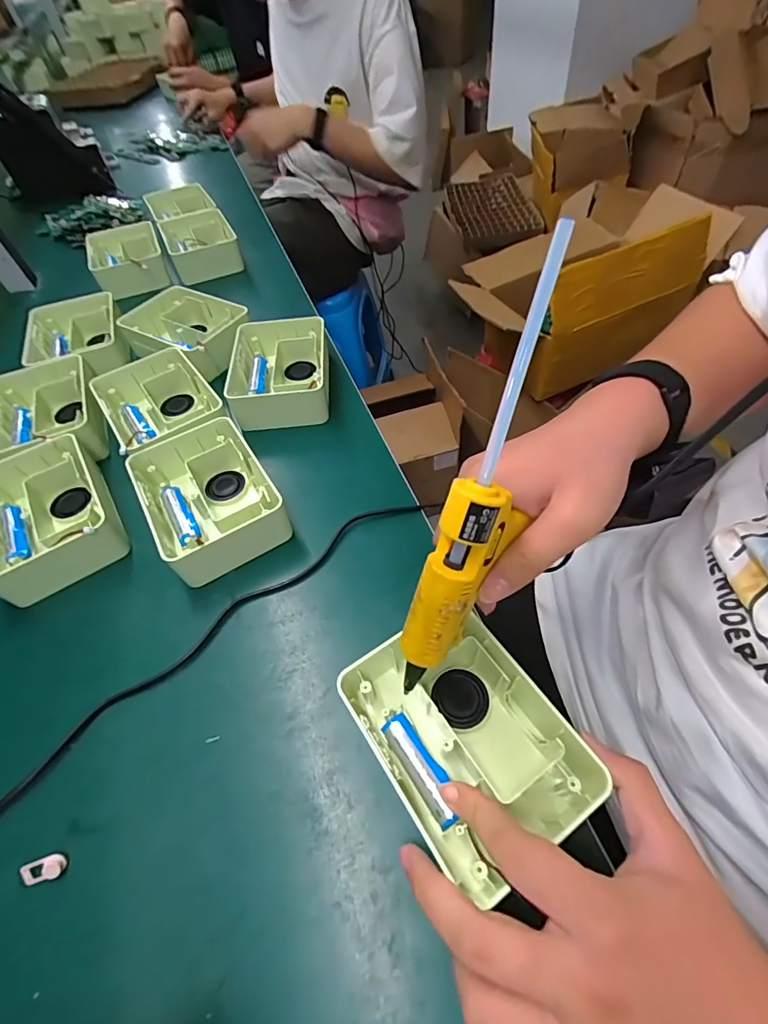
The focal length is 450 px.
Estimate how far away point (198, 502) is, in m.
0.397
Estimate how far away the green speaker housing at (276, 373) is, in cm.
53.2
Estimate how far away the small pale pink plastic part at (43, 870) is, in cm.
27.5
